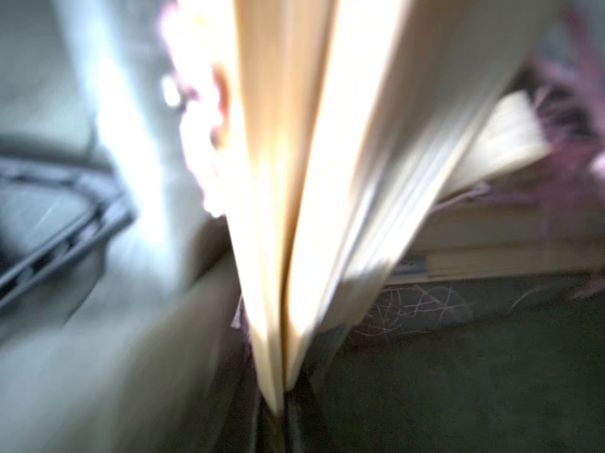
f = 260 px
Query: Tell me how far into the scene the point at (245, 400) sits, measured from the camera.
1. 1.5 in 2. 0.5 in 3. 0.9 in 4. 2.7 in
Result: 4. 2.7 in
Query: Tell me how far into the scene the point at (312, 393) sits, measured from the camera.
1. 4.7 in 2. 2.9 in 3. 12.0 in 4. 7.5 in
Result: 2. 2.9 in
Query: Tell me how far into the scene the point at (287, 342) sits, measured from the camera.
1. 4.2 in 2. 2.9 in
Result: 2. 2.9 in
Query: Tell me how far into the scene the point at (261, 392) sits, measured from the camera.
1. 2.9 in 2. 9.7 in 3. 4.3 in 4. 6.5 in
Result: 1. 2.9 in
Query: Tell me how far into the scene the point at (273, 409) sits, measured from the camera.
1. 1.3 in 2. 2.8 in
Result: 2. 2.8 in
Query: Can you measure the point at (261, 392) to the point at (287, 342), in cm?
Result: 1.6 cm
